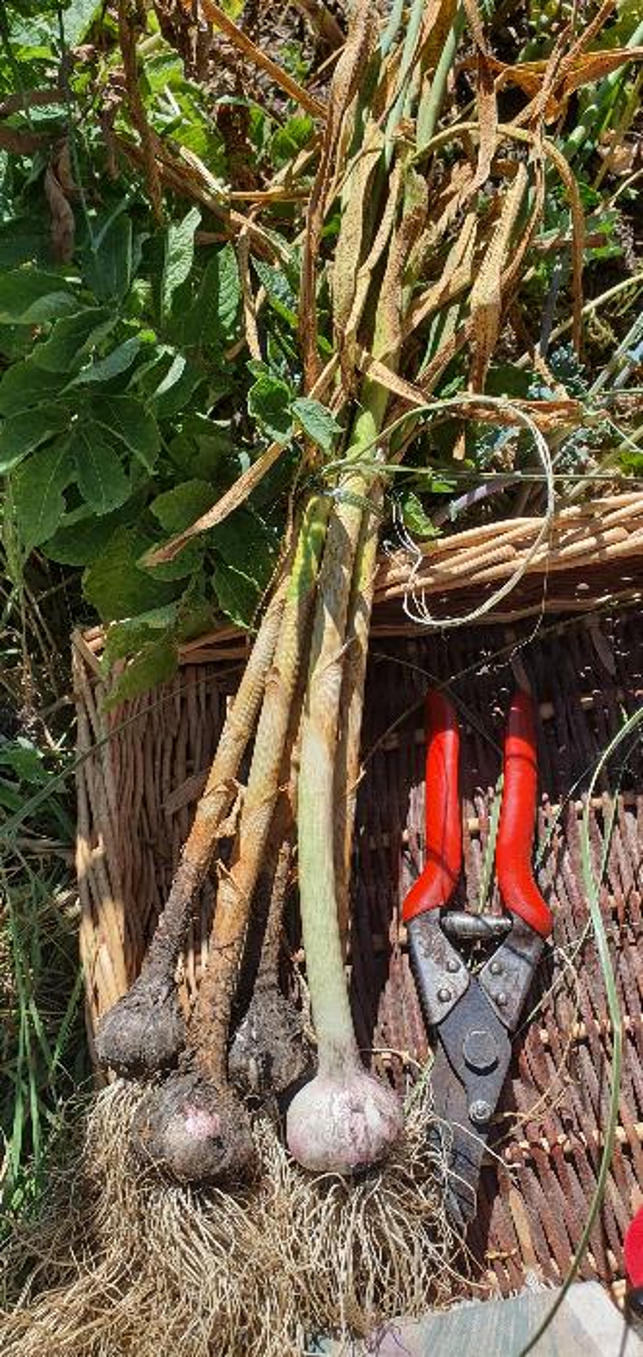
Size-wise, of the metal shear blade at (467, 1092) and the pruning shears, the bigger one is the pruning shears.
The metal shear blade at (467, 1092) has a width of 0.026 metres.
Between the metal shear blade at (467, 1092) and the pruning shears at (442, 927), the distance is 0.065 metres.
